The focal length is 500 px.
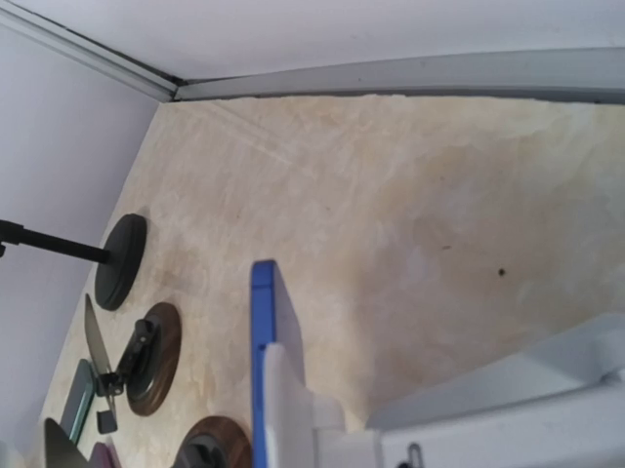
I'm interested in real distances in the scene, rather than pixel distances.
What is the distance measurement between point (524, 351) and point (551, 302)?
0.060 ft

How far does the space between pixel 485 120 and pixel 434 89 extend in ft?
0.175

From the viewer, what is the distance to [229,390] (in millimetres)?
288

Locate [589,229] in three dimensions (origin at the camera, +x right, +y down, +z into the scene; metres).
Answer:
(0.093, -0.002, 0.151)

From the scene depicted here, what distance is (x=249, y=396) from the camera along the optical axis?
27.0cm

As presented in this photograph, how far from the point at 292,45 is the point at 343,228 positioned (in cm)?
17.0

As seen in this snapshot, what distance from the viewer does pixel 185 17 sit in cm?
38.1

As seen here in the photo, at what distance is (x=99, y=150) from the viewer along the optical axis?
70.0cm

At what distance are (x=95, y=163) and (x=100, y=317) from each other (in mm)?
257

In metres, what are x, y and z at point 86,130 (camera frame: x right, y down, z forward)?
(-0.324, -0.153, 0.685)

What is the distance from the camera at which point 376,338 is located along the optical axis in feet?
0.693

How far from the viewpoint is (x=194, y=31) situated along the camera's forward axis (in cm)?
41.2

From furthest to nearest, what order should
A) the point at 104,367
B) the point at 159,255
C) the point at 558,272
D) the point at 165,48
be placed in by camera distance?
1. the point at 165,48
2. the point at 159,255
3. the point at 104,367
4. the point at 558,272

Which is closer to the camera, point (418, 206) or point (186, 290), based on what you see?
point (418, 206)

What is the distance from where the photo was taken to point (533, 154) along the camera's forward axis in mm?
178

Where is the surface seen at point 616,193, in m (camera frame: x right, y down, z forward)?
(0.101, -0.013, 0.147)

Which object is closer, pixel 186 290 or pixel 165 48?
pixel 186 290

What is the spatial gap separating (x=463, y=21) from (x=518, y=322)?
144mm

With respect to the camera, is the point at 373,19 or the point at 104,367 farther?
the point at 104,367

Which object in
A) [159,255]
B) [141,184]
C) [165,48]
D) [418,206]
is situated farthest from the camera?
[141,184]

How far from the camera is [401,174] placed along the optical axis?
0.768 feet

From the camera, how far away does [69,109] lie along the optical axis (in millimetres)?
666

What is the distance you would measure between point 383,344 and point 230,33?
28.7 centimetres
